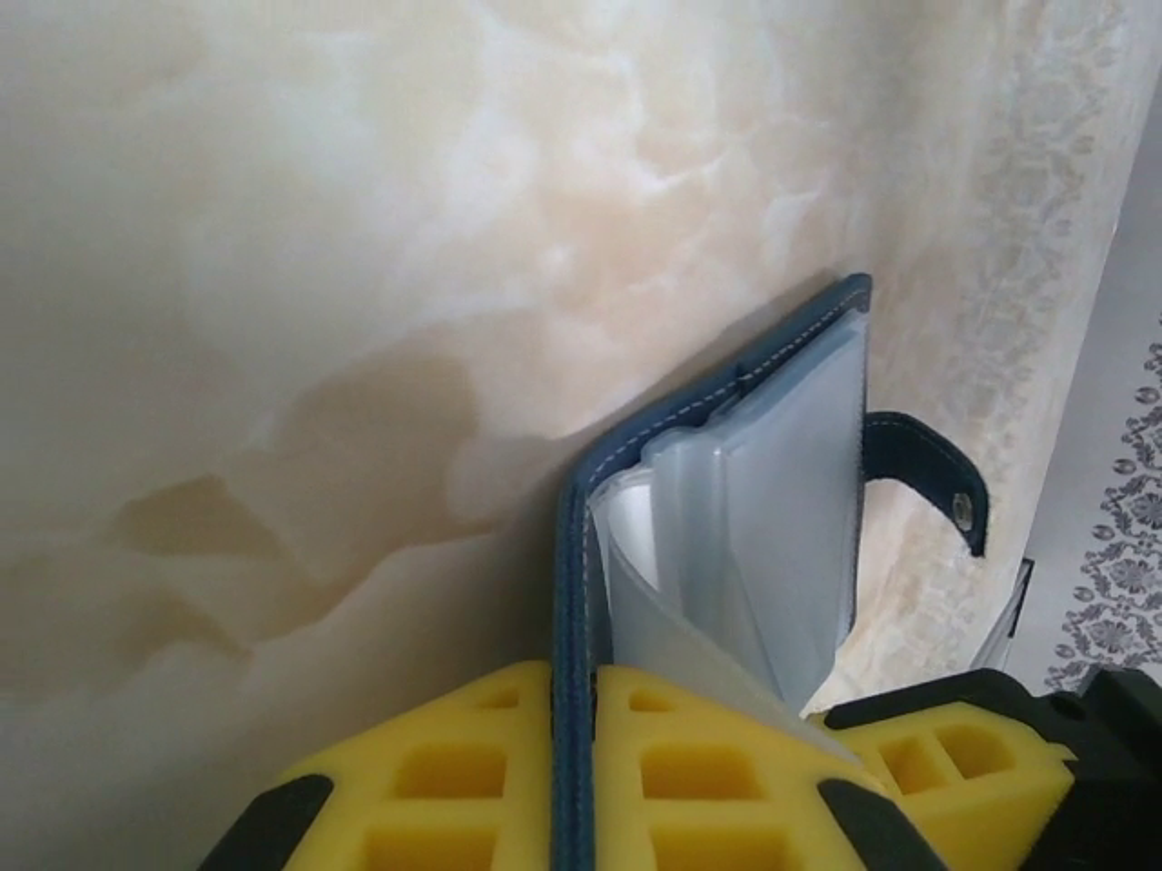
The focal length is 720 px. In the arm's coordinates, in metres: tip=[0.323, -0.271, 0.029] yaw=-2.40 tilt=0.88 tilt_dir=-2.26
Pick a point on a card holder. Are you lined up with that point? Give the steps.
Card holder: pixel (574, 563)
Spot straight below the gripper: (499, 658)
Error right in the picture ≈ 0.005 m
Error up in the picture ≈ 0.017 m
Picture right, in the arm's axes = (cos(yaw), sin(yaw)) = (cos(-2.40), sin(-2.40)) = (-0.737, -0.675)
Picture up, in the arm's axes = (-sin(yaw), cos(yaw)) = (0.675, -0.737)
Move = error right × picture right + error up × picture up = 0.005 × (-0.737, -0.675) + 0.017 × (0.675, -0.737) = (0.008, -0.016) m
Target = tip + move = (0.323, -0.271) + (0.008, -0.016) = (0.331, -0.287) m
Distance to move = √(0.008² + (-0.016)²) = 0.018 m
Lined up (within 0.02 m)? 0.018 < 0.02, so yes
